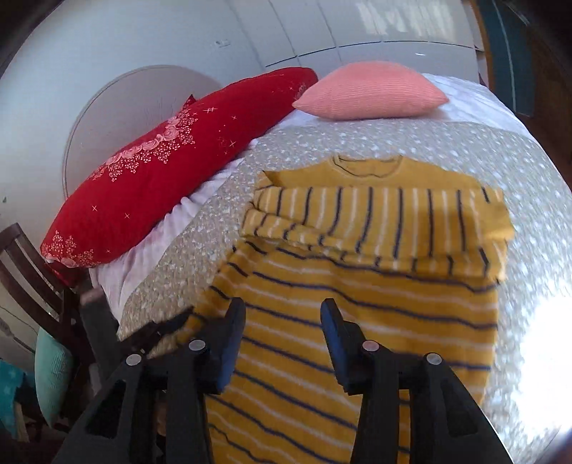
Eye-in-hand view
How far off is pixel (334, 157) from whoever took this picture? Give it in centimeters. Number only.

38.0

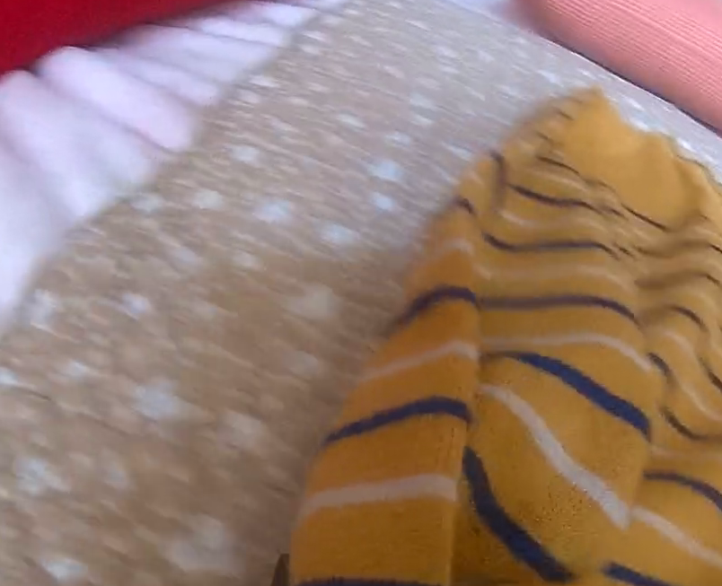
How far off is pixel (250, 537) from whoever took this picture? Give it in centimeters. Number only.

12.7

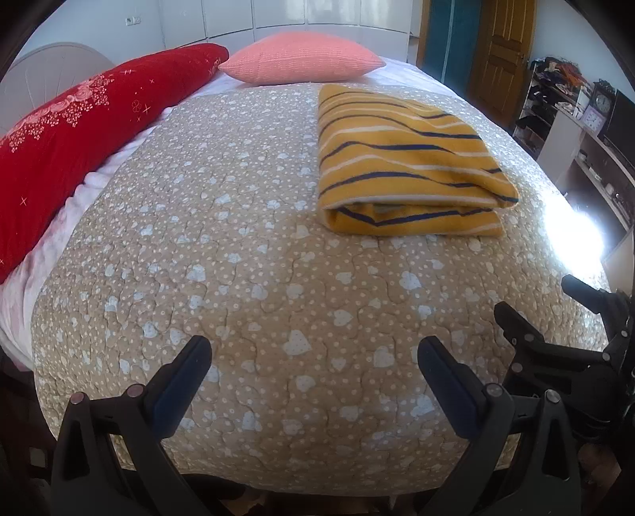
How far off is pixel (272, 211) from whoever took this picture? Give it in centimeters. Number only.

22.5

